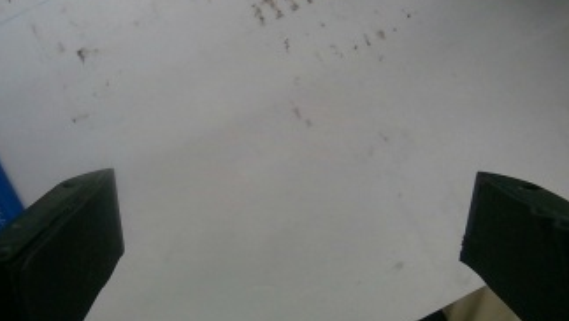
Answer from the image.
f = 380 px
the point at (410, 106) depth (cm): 27
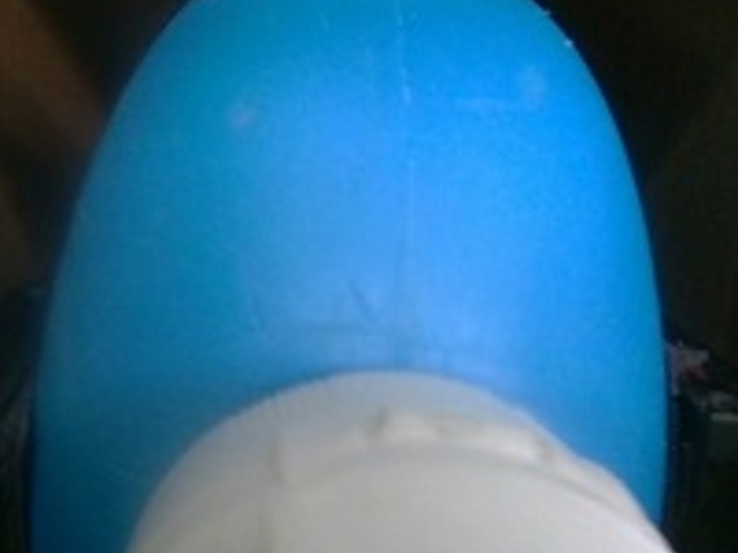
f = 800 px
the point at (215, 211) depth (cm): 7
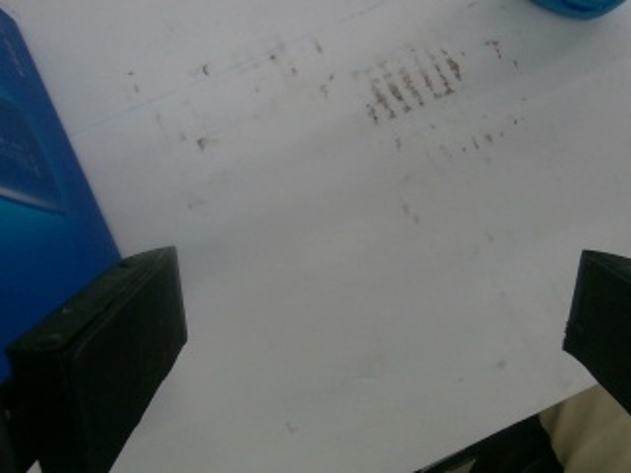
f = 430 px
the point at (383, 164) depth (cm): 29
